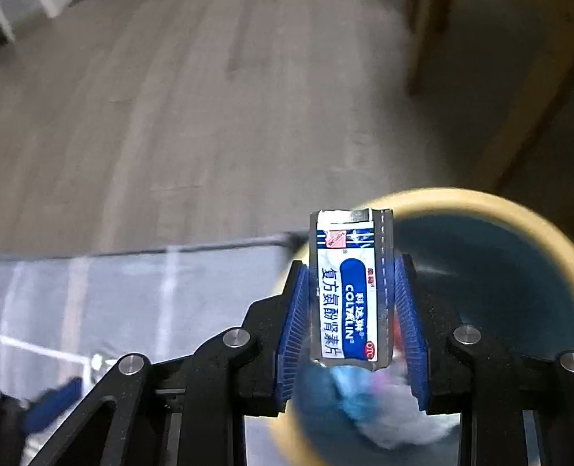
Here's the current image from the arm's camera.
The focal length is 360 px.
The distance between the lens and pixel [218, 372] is 3 in.
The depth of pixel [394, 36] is 28 in.
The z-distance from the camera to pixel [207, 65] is 32 in.
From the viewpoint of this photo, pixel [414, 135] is 23 in away.
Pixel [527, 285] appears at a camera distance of 10 in.
